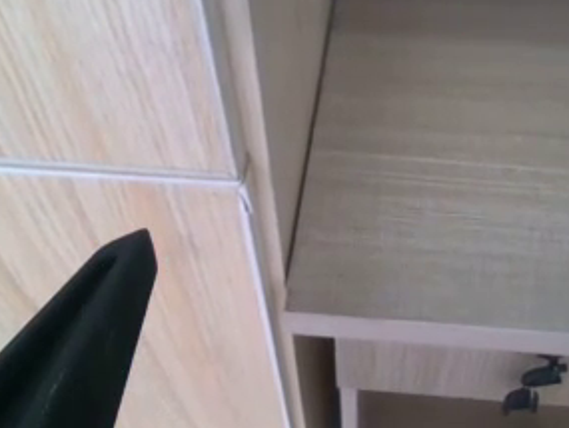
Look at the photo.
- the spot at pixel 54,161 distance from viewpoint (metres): 0.323
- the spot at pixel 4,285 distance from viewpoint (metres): 0.430
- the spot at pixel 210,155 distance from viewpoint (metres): 0.302
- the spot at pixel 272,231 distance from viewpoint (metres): 0.371
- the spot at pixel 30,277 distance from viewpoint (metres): 0.415
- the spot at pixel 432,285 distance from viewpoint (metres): 0.403
